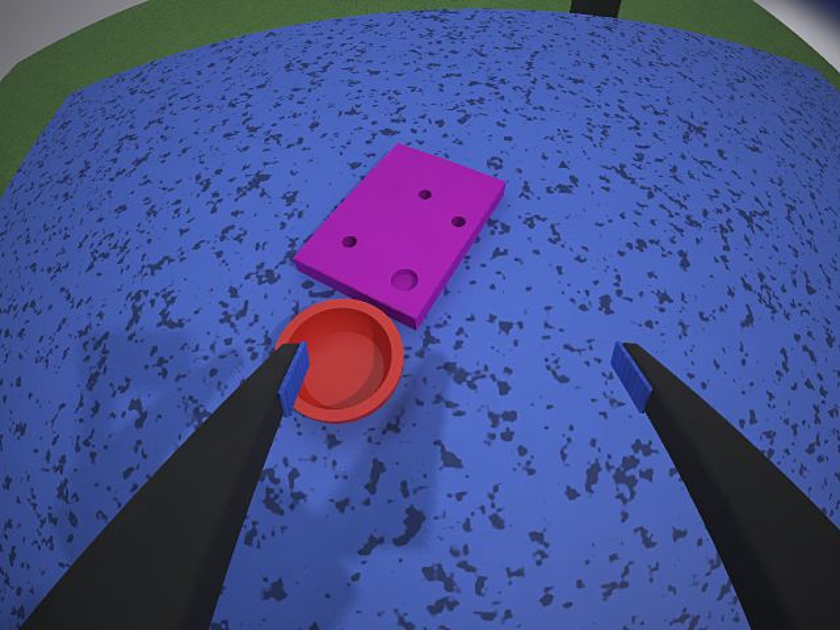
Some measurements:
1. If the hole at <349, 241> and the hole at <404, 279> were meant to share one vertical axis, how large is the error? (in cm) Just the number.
3.6
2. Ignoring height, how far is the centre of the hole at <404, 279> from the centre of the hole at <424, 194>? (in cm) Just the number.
5.5
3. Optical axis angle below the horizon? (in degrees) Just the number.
61
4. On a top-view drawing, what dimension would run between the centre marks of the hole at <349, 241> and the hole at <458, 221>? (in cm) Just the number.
5.5
